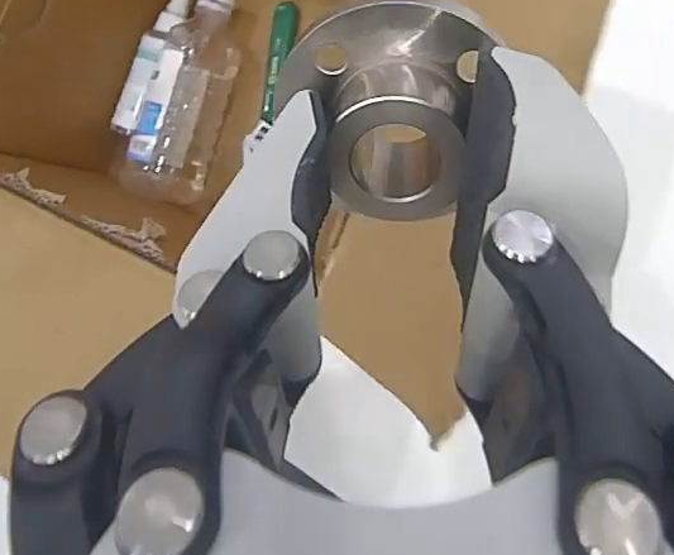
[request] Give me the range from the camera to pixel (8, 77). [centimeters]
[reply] 44
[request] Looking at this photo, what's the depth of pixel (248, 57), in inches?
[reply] 20
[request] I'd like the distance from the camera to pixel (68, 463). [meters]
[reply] 0.08
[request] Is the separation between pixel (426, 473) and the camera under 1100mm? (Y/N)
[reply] Y.
